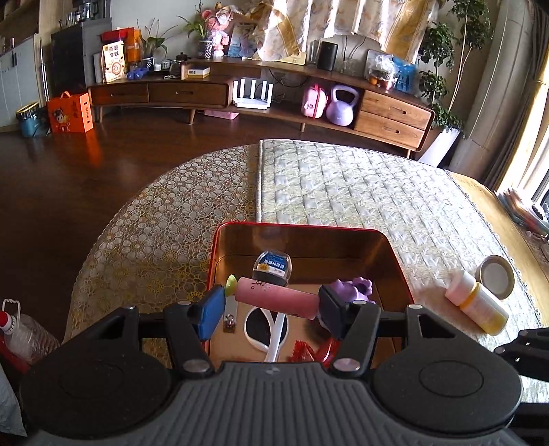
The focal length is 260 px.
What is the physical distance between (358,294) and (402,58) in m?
1.807

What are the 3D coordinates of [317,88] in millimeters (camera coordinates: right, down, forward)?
(285, -876, 1425)

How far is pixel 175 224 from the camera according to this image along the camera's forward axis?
326 millimetres

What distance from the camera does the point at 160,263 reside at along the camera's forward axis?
279mm

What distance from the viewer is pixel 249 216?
35.6cm

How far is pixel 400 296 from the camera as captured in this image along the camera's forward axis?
225 millimetres

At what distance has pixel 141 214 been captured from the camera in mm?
331

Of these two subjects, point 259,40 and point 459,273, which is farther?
point 259,40

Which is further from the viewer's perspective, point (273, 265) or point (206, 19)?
point (206, 19)

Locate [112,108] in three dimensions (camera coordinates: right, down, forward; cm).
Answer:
(-135.8, -102.3, 171.5)

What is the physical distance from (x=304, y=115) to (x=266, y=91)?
31.8 cm

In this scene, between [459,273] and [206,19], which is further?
[206,19]

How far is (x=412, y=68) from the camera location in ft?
4.524

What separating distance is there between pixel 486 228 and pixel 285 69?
1.421 meters

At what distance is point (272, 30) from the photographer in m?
1.289

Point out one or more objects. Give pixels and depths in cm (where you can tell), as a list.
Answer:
- red tin box [374, 251]: 27.7 cm
- plastic water bottle [24, 332]
- long wooden sideboard [274, 92]: 168.8 cm
- pink tube [278, 298]: 14.3 cm
- small bottle [272, 268]: 26.1 cm

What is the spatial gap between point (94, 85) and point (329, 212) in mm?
2028

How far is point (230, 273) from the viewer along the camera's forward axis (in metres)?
0.277
